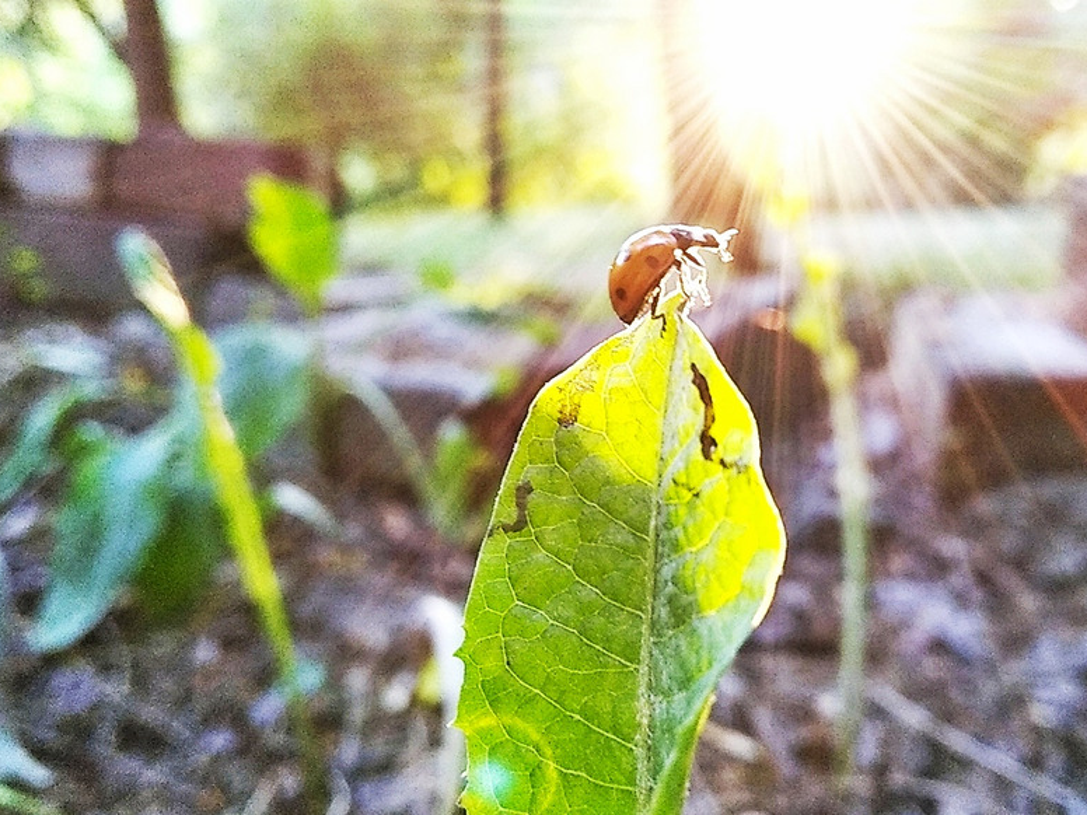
Prompt: From where this photo was taken, how far away is the ladybug at 661,262?
Response: About 6.9 centimetres.

Prompt: Which of point 144,478 and the plant stem at 229,485 is at the front, depth-wise?
Response: The plant stem at 229,485.

Prompt: Answer this for the image: point 175,594 closer to the camera than point 642,527?
Response: No.

Prompt: Between the ladybug at 661,262 and the plant stem at 229,485, what's the distance?
Response: About 7.4 centimetres.

Prompt: What's the depth of point 703,513 in this frame?
Response: About 7.3 centimetres.

